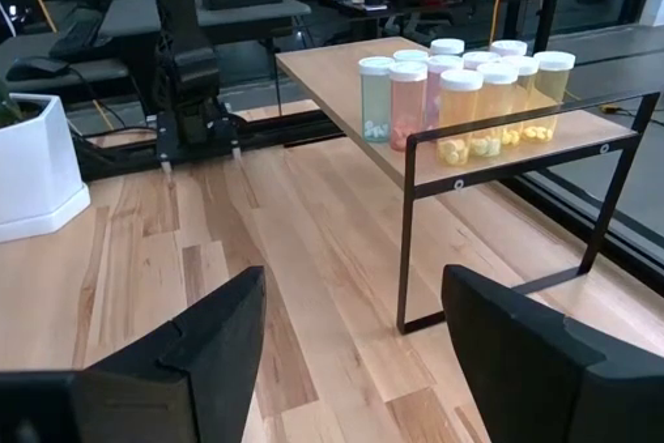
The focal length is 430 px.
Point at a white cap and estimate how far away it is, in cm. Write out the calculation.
Pixel: (554, 60)
Edge pixels: (540, 61), (574, 61)
Apparent size = 574 − 540 = 34 px
Real size ≈ 2.4 cm
Distance = focal length × real size / apparent size = 430 × 2.4 / 34 = 30.4 cm
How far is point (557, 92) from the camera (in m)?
0.30
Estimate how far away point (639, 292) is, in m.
0.38
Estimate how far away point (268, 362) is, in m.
0.34
